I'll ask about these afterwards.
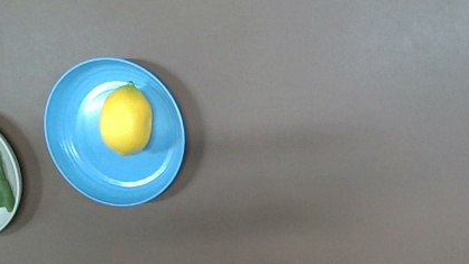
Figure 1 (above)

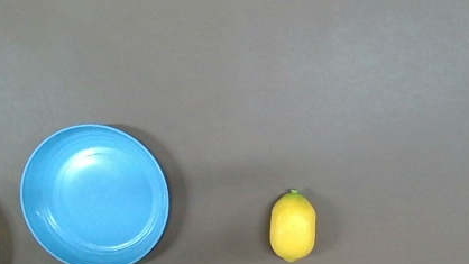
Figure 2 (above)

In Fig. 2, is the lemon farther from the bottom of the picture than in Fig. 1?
no
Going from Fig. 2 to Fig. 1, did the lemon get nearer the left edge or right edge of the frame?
left edge
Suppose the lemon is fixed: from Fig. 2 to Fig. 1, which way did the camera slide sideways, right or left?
right
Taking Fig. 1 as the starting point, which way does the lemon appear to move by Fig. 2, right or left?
right
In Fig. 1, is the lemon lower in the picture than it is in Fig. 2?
no
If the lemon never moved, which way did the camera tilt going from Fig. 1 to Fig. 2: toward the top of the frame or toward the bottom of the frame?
toward the top of the frame
